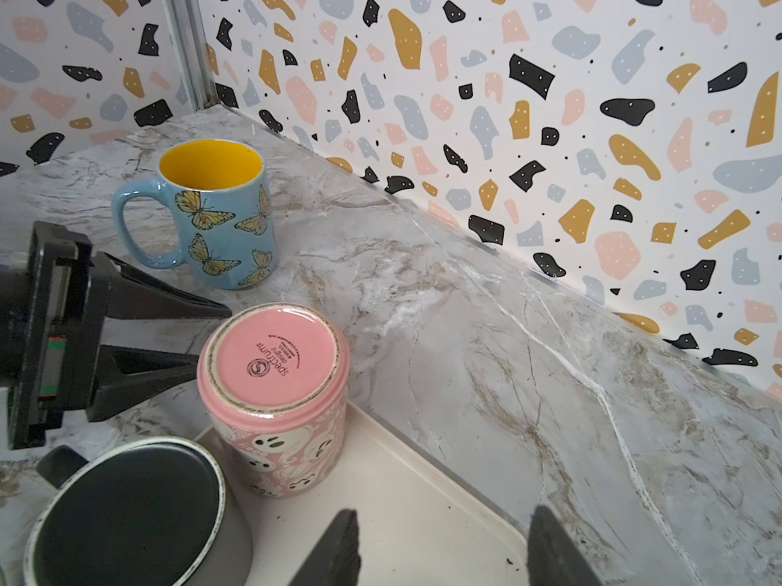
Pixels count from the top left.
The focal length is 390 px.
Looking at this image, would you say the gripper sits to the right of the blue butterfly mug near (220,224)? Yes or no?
Yes

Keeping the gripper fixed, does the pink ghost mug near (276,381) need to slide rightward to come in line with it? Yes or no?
Yes

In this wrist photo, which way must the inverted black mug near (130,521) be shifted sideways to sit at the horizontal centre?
right

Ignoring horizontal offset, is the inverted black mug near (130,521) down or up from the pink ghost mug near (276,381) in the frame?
down

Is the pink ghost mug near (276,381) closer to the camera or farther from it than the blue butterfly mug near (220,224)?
closer

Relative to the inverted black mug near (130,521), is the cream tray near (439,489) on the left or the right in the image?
right

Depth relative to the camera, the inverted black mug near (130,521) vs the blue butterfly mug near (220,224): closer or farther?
closer

